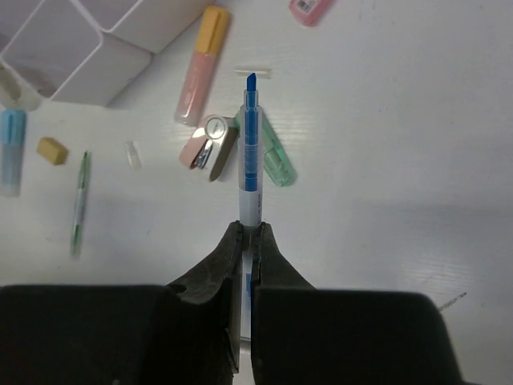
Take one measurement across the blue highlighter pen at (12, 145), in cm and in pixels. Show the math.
Actual size ≈ 11.8 cm
Edge pixels: (10, 196), (14, 110)
Size in pixels = √((14 - 10)² + (196 - 110)²) = 86 px
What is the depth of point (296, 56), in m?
0.293
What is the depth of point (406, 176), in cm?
27.8
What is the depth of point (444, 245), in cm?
27.6
